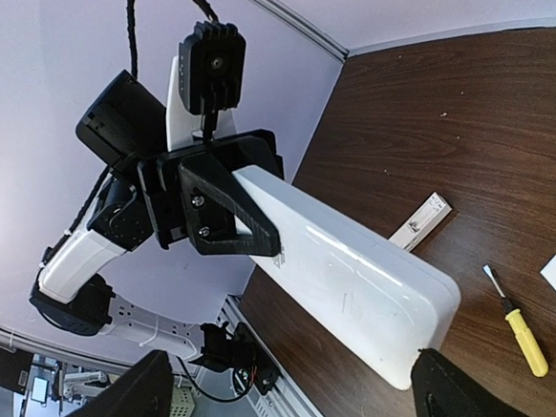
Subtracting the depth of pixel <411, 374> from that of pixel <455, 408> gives -1.3 inches.
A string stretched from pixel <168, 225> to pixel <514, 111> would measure 17.8 inches.
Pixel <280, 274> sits 6.6 inches from the camera.
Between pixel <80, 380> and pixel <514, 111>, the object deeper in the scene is pixel <80, 380>.
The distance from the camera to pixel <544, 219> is 11.3 inches.
